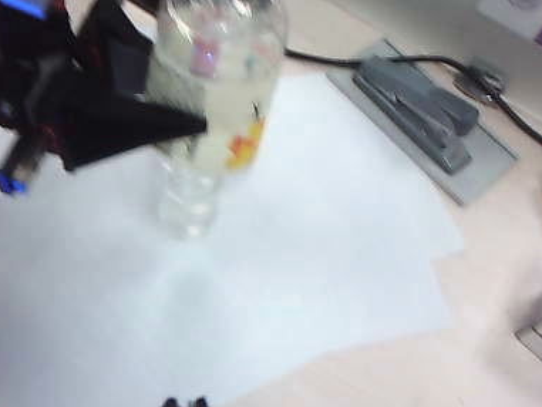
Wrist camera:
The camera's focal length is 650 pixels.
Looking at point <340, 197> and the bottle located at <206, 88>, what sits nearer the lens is the bottle located at <206, 88>.
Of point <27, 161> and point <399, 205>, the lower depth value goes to point <27, 161>.
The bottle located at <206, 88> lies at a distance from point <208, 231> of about 21.3 cm.
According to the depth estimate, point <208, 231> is 53.1 cm from the camera.
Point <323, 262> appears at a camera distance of 54.2 cm.
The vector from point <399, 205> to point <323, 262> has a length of 9.5 cm.
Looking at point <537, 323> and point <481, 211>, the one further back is point <481, 211>.
